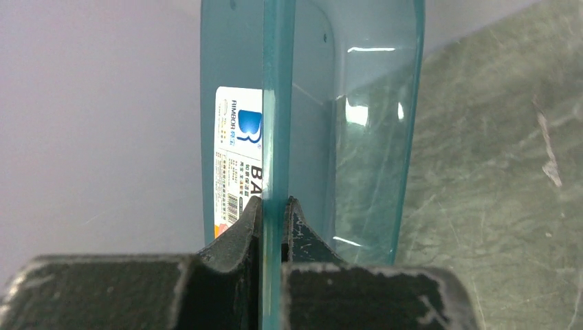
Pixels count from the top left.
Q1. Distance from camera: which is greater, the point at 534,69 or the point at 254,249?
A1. The point at 534,69.

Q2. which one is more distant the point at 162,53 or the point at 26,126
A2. The point at 162,53.

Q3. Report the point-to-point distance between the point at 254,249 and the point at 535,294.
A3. 332 millimeters.

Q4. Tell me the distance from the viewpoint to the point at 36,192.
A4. 239 millimeters.

